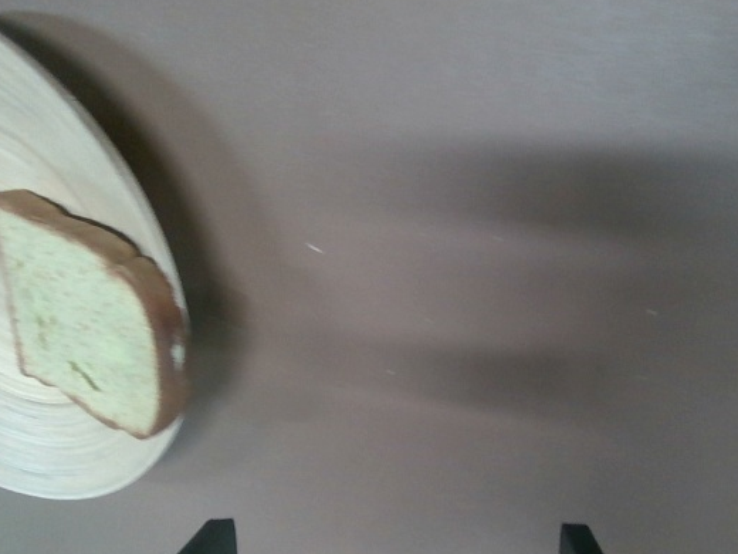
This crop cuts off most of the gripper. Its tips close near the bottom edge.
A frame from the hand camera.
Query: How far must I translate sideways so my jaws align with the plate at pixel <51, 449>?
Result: Left 24.9 centimeters
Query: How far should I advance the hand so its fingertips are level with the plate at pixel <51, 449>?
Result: 20.3 centimeters
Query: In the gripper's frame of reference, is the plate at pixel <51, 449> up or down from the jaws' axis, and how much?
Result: Down 4.0 centimeters
